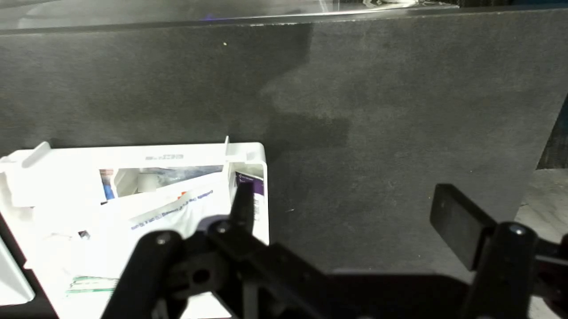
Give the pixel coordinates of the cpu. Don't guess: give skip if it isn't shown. skip
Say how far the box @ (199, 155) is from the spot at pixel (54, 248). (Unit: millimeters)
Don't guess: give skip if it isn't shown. Straight line: 176 mm.
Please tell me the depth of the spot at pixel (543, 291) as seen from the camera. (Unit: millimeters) Maybe 114 mm.
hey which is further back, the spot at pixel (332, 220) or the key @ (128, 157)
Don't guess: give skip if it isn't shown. skip
